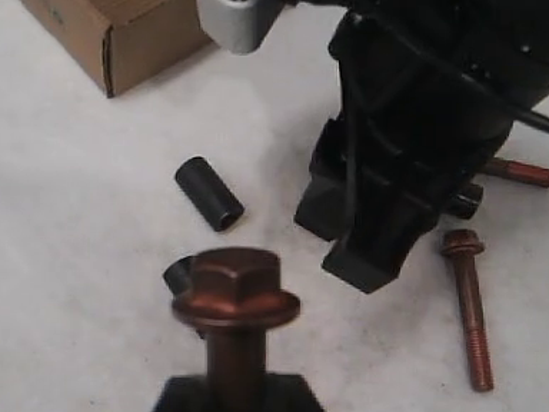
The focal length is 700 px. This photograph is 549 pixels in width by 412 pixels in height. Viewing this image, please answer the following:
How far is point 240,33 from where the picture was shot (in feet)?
0.669

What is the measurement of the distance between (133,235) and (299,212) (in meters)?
0.080

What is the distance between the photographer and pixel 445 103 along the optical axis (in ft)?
0.766

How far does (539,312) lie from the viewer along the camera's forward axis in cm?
35.1

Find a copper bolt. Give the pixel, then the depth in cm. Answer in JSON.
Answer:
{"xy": [236, 302], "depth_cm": 10.1}

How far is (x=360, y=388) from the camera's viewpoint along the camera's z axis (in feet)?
1.035

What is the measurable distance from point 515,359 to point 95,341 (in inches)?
7.63

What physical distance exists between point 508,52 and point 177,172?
177mm

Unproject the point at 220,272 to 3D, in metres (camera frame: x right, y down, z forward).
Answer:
(-0.008, 0.010, 0.101)

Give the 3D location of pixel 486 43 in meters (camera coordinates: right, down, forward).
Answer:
(0.058, -0.044, 0.201)

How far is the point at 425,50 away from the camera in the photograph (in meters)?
0.206

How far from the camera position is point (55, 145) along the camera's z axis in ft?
1.123

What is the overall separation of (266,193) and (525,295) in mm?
136

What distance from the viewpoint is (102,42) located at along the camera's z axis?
323mm

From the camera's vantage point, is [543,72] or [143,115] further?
[143,115]

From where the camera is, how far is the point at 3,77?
35.4 centimetres

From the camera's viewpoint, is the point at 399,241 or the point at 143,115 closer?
the point at 399,241

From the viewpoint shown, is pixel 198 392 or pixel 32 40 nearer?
pixel 198 392
